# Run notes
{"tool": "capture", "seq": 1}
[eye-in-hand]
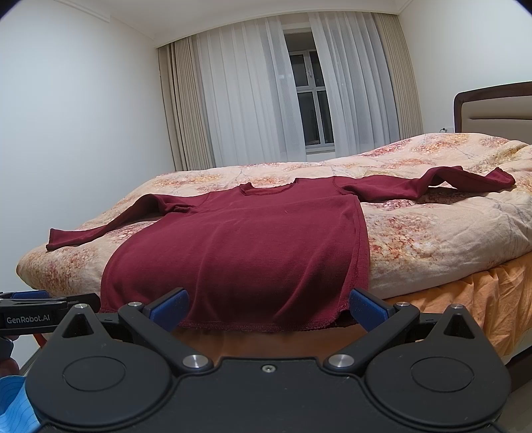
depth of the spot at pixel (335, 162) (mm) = 1006
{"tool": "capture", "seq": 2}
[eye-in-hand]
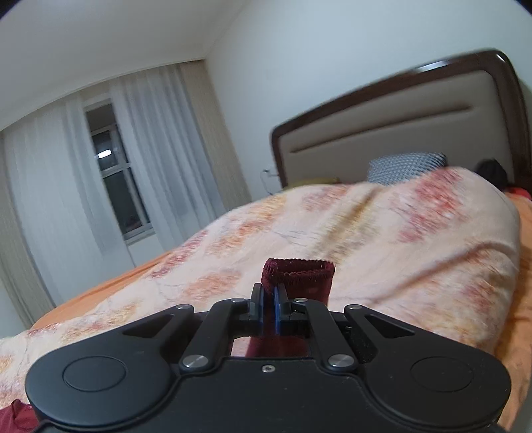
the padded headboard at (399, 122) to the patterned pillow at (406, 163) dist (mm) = 252
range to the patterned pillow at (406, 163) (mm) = 943
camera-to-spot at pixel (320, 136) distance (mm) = 1518
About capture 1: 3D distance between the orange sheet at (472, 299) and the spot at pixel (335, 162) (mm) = 860
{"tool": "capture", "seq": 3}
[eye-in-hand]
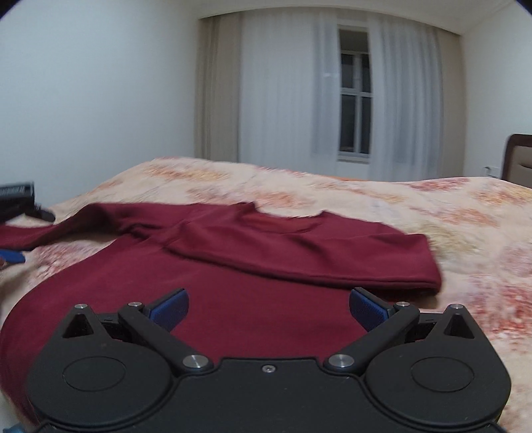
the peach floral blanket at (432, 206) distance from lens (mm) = 584
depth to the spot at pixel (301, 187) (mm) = 689
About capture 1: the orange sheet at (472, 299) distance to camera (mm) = 233
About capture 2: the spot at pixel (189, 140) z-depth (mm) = 2690
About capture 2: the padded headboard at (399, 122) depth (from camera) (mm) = 1026
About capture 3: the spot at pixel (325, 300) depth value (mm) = 236
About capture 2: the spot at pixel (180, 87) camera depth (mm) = 2567
